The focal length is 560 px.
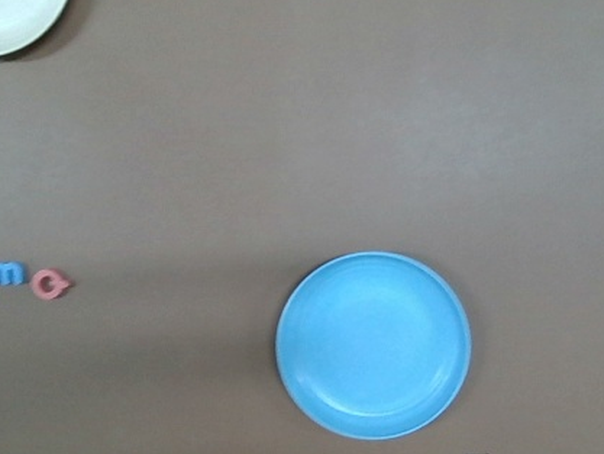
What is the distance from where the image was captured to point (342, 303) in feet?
1.91

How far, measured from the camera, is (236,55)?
1.912ft

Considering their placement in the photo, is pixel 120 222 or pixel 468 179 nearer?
pixel 468 179

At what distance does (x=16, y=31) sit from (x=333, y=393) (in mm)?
494

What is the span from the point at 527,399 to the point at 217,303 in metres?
0.35

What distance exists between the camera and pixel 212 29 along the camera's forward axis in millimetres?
584

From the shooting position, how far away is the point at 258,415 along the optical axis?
0.60 metres

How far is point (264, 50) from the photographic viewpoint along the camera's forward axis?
579 mm

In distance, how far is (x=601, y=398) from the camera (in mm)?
563

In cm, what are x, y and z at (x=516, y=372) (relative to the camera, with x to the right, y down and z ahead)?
(22.7, 15.3, 57.1)

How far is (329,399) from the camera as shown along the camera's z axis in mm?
585

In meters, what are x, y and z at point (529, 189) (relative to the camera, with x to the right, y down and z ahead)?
(0.231, -0.038, 0.559)

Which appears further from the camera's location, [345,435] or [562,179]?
[345,435]

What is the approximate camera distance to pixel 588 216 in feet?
1.82

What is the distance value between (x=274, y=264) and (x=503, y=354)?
259mm

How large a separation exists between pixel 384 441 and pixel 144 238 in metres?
0.34

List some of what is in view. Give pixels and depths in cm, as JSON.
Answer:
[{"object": "blue plate", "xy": [372, 344], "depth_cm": 58.0}]
